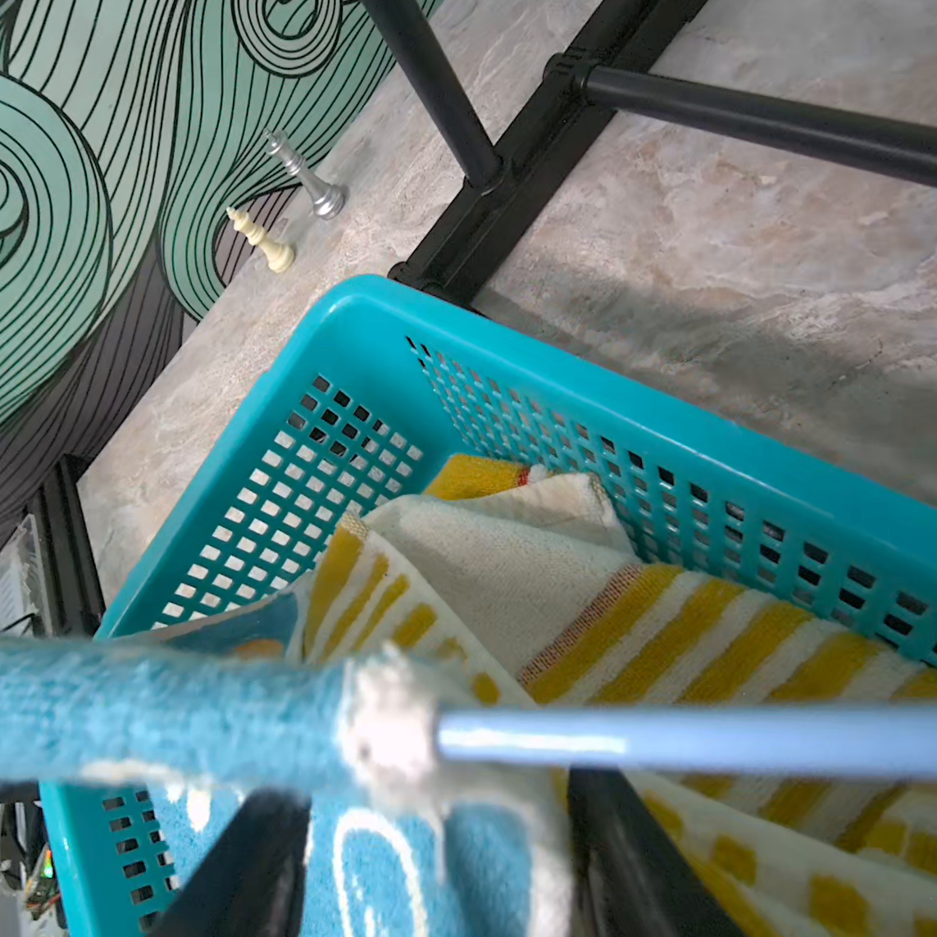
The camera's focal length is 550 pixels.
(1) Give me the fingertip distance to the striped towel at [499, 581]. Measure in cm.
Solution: roughly 10.8 cm
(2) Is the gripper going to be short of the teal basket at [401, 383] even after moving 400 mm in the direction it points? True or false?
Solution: false
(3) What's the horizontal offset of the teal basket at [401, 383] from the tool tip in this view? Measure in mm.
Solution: 17 mm left
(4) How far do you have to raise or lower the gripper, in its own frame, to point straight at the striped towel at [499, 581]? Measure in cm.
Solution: 3.7 cm down
